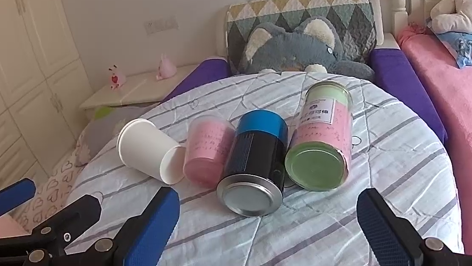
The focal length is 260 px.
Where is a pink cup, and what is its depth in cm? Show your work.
Pixel: (211, 135)
Endpoints: (194, 182), (216, 117)
Span in pixels = √((216 - 194)² + (182 - 117)²) = 69 px
Real span ≈ 8.6 cm
Depth = focal length · real span / span in pixels = 260 · 8.6 / 69 = 32.4 cm
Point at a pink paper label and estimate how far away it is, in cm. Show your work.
Pixel: (324, 121)
Endpoints: (299, 117), (351, 139)
Span in pixels = √((351 - 299)² + (139 - 117)²) = 56 px
Real span ≈ 6.1 cm
Depth = focal length · real span / span in pixels = 260 · 6.1 / 56 = 28.3 cm
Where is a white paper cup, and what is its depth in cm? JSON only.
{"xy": [147, 150], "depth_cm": 30.9}
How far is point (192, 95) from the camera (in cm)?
54.5
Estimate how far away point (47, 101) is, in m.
1.424
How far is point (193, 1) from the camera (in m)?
1.303
